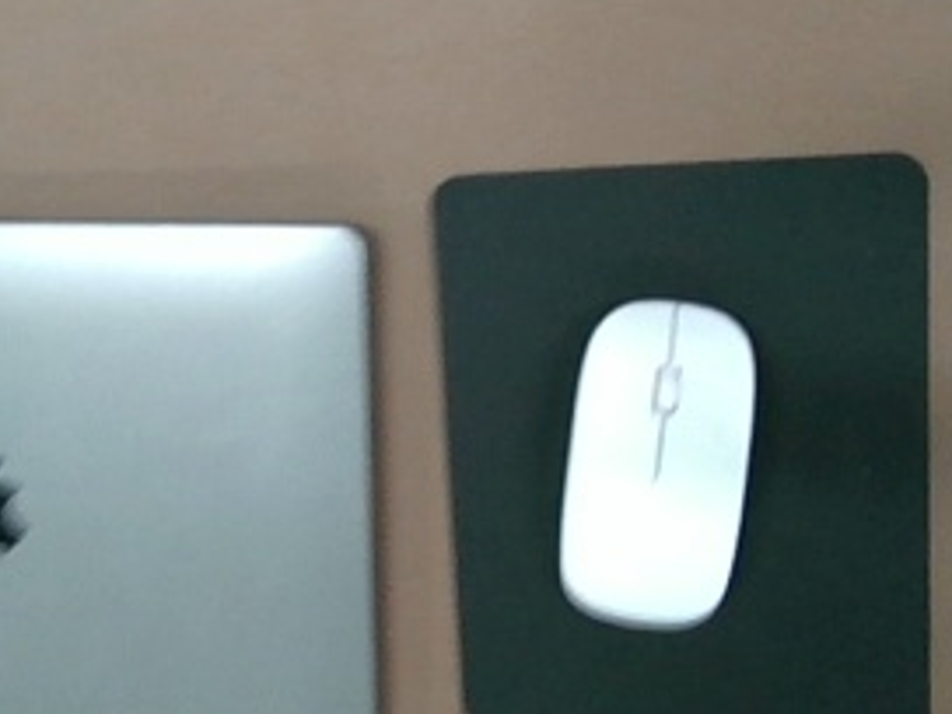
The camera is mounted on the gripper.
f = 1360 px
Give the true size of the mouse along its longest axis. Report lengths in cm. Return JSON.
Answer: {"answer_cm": 11.5}
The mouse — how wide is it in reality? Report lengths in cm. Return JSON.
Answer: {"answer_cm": 6.0}
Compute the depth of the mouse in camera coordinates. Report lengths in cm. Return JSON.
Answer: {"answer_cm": 45.4}
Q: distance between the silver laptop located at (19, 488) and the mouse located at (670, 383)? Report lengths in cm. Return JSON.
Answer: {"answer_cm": 24.5}
